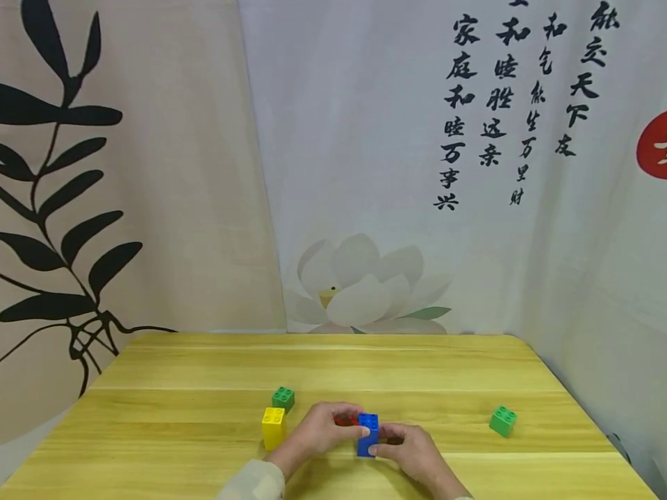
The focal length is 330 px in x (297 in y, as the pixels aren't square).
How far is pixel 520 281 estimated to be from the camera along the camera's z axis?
0.79m

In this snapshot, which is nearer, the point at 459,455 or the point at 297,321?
the point at 459,455

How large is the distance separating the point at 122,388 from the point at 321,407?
438 mm

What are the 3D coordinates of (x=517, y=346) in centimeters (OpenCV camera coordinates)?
(45.8, 26.5, 82.5)

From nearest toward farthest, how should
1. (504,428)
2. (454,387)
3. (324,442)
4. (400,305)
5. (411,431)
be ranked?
(324,442) → (411,431) → (504,428) → (454,387) → (400,305)

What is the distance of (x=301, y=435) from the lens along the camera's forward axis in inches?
18.71

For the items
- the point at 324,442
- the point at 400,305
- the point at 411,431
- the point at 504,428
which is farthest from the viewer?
the point at 400,305

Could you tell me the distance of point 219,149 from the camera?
0.60 meters

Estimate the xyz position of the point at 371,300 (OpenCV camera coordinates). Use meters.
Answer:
(0.093, 0.134, 0.808)

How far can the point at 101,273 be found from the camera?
2.289 ft

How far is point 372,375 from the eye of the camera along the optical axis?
0.73 metres

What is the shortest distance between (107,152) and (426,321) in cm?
80.7

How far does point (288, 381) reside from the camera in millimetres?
715

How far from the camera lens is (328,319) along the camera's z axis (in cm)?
83.1

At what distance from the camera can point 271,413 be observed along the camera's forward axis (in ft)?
1.77

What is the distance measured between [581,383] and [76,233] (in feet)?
3.43

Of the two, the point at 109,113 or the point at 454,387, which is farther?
the point at 454,387

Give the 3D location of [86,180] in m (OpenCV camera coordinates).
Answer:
(-0.463, -0.144, 0.625)

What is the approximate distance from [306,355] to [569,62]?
2.685 feet

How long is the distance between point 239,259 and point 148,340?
0.34 meters

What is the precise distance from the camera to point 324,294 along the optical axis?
79.9 centimetres

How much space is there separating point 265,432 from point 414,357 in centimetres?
39.3

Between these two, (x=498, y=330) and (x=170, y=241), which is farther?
(x=498, y=330)
